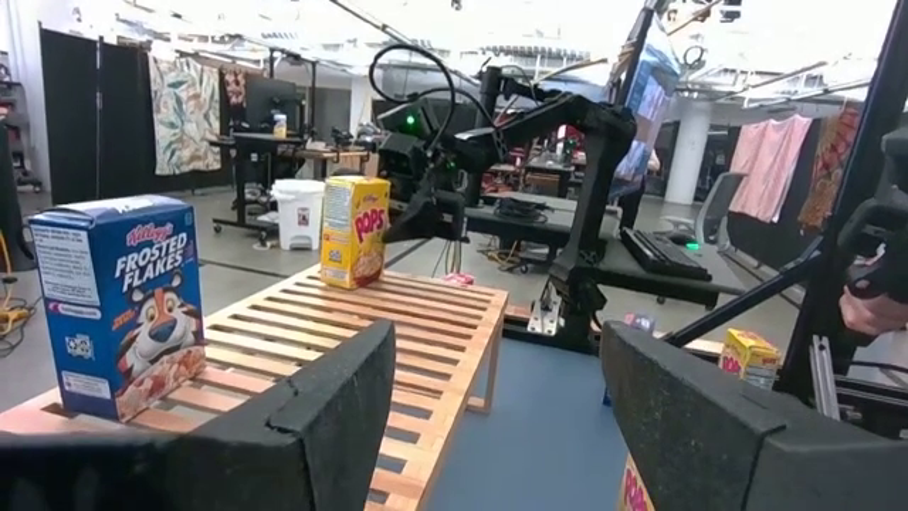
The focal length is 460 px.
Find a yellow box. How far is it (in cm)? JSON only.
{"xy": [355, 210], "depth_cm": 50.1}
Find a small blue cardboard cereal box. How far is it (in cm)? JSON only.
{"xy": [115, 246], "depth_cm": 25.1}
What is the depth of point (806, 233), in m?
4.321
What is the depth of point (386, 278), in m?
0.578
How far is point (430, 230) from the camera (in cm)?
58.8
